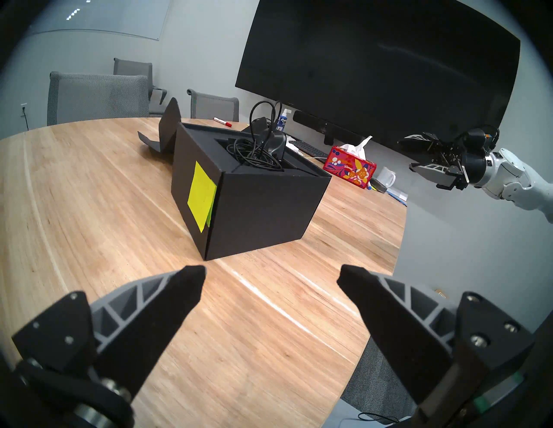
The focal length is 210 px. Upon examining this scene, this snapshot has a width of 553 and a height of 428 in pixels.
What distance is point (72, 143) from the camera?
478mm

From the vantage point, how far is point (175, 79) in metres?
2.015

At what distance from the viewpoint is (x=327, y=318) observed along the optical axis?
1.000 feet

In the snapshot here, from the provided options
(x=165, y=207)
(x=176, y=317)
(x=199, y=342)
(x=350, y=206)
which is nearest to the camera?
(x=176, y=317)

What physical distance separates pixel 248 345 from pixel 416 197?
1.366 m

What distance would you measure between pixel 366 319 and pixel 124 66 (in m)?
2.802

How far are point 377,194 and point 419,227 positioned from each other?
539 millimetres

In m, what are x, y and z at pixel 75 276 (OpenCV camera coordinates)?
(-0.254, 0.082, 0.220)

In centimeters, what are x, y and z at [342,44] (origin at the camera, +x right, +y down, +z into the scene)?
(39.3, -97.0, 107.4)

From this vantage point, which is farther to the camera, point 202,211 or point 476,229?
point 476,229

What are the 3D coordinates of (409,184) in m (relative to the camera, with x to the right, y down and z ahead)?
(0.830, -0.173, 1.229)

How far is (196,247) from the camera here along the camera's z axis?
0.340m

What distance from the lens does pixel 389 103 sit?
1051mm

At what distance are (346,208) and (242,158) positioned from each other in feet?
1.583

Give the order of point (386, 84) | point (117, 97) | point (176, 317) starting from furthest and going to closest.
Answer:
point (386, 84), point (117, 97), point (176, 317)

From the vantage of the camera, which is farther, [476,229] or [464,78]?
[476,229]

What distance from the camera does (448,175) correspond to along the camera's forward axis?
0.328 meters

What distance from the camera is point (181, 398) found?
0.548 ft

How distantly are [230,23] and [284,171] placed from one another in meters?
1.937

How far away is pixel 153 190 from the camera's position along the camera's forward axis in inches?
17.04

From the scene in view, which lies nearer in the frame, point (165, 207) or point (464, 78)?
point (165, 207)

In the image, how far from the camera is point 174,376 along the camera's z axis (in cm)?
18.2

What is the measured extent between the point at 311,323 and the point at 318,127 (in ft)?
4.026
